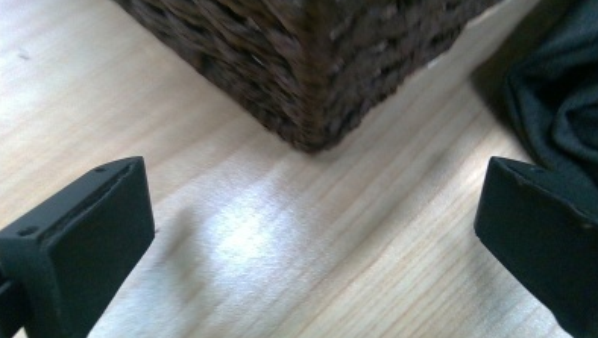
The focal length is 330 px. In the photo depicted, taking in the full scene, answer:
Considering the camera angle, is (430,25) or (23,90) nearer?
(430,25)

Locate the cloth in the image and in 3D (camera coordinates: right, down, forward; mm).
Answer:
[571, 90], at (88, -26, 108)

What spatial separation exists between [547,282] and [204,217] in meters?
0.094

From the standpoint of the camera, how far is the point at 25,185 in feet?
0.378

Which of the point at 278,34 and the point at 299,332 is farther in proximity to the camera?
the point at 299,332

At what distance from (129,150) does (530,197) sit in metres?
0.123

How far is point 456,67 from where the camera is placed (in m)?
0.133

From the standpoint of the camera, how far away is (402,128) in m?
0.123

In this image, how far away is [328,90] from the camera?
8.6 cm

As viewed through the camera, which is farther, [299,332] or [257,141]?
[257,141]

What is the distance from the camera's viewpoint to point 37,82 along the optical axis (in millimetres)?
132

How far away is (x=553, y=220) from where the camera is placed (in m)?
0.067

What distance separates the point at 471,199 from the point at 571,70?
5.0 cm

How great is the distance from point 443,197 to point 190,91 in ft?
0.335

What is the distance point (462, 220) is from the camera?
110mm

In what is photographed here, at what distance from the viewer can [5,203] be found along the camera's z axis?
113 millimetres

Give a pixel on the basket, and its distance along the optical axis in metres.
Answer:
(313, 59), 0.074 metres

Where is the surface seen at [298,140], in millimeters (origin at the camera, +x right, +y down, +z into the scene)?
(0, -10, 110)

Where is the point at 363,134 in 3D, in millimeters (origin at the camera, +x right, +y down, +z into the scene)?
(24, -13, 122)
